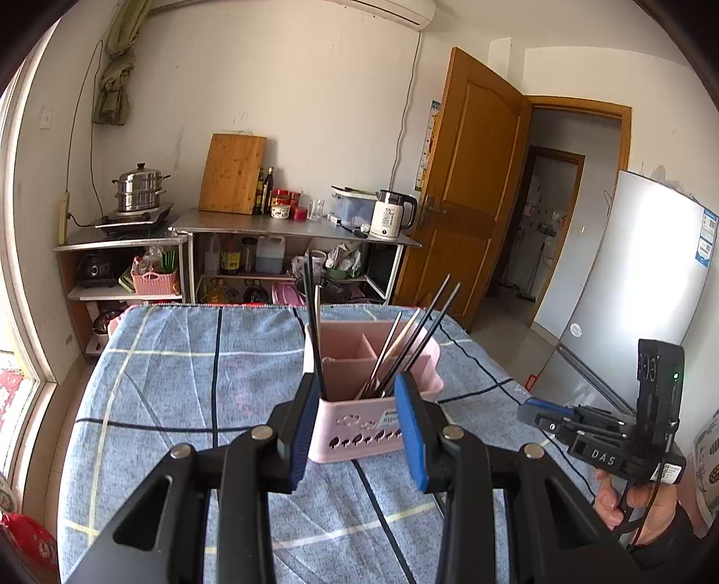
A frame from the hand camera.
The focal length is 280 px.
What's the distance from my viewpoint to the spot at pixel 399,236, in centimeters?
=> The spot at pixel 399,236 sits about 140.1 centimeters away.
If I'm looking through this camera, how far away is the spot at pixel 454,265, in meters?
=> Roughly 1.712 meters.
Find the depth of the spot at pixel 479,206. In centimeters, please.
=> Roughly 154.6 centimeters.
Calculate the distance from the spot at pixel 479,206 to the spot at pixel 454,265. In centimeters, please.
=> I'd say 42.5 centimeters.
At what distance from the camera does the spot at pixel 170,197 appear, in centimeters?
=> 119.1 centimeters or so.
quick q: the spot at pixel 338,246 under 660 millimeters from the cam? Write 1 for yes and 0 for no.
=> 0
